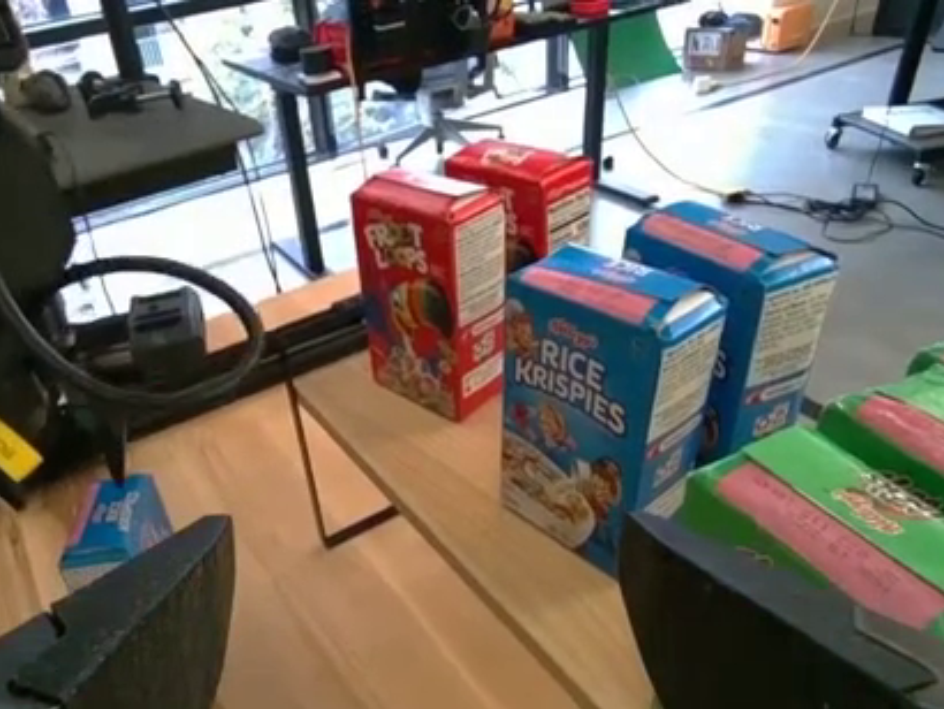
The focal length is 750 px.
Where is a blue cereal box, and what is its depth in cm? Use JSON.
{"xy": [613, 321], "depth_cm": 26.4}
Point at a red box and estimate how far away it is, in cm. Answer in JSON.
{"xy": [429, 217], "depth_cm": 36.4}
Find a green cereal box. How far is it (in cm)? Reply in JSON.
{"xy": [931, 427], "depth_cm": 19.4}
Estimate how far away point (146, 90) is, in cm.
123.5
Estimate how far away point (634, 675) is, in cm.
28.4
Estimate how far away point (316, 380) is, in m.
0.481
